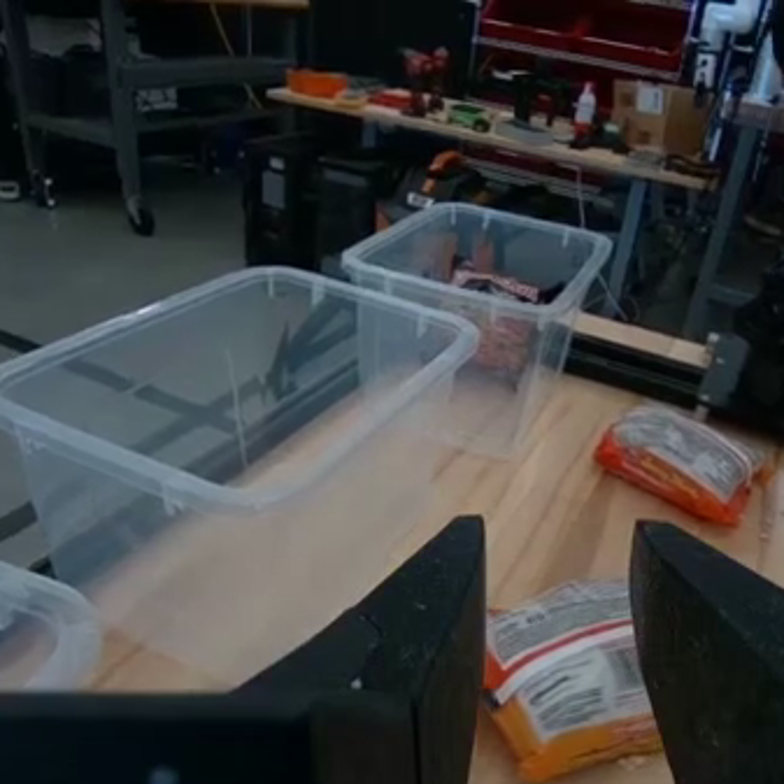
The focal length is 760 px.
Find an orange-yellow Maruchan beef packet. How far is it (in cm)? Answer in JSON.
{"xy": [566, 687], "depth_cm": 38.7}
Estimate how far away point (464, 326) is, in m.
0.498
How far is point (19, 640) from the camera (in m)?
0.256
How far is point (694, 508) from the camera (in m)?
0.601
